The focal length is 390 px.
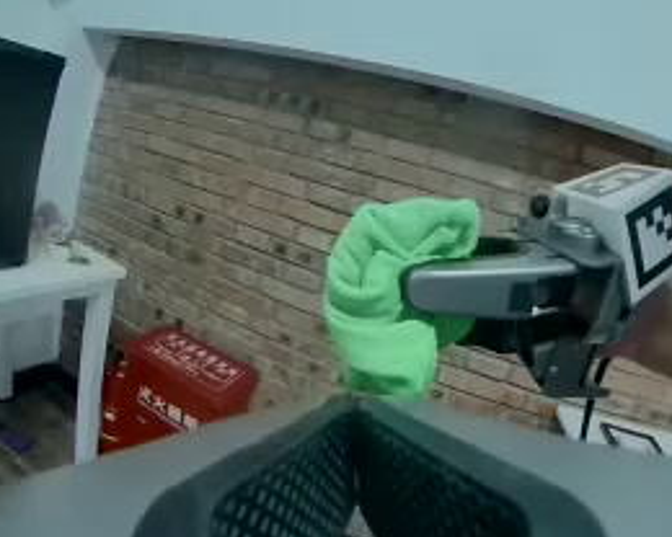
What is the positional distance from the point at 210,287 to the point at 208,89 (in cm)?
62.1

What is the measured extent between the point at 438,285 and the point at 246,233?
3.169ft

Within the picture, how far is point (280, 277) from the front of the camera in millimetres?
1110

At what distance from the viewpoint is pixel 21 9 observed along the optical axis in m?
0.932

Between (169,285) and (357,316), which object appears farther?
(169,285)

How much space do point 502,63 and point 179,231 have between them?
3.401 feet

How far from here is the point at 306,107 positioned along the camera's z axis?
101.8cm

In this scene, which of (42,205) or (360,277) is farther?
(42,205)

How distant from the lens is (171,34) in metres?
0.965

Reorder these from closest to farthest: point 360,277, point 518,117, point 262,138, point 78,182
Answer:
point 360,277 < point 518,117 < point 262,138 < point 78,182

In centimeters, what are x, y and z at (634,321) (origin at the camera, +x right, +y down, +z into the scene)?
(21.5, 4.6, 24.4)

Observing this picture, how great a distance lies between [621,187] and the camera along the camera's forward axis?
0.679 feet

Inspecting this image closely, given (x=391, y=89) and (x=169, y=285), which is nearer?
(x=391, y=89)

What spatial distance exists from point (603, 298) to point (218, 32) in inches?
42.01

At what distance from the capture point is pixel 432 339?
23.1cm

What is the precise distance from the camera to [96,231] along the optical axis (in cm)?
130.4

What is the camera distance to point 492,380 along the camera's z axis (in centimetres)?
96.4

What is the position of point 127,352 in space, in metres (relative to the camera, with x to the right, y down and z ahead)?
(-0.596, 0.255, 1.068)

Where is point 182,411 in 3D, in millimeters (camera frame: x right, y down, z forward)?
(-420, 403, 1039)

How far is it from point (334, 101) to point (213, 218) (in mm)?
503

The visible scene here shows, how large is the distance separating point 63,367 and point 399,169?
5.216ft

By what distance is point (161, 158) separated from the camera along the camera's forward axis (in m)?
1.181

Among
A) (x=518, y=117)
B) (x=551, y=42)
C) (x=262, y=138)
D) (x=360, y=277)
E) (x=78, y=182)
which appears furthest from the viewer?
(x=78, y=182)
